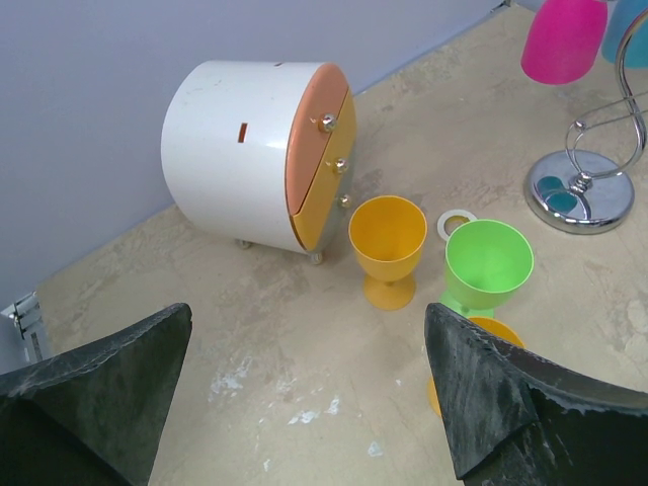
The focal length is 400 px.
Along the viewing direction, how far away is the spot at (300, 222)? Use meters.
Depth: 0.454 metres.
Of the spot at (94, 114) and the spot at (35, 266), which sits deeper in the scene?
The spot at (35, 266) is deeper.
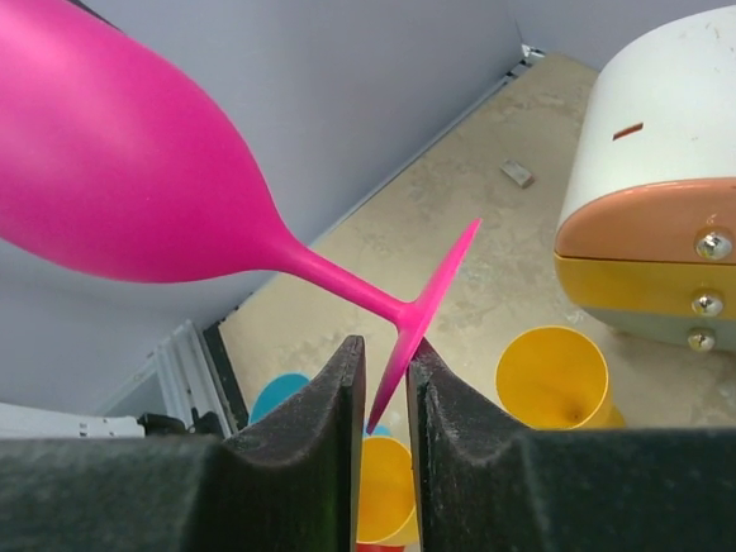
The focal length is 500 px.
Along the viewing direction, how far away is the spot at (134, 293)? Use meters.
Depth: 0.779 metres.
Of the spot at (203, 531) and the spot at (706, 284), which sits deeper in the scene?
The spot at (706, 284) is deeper.
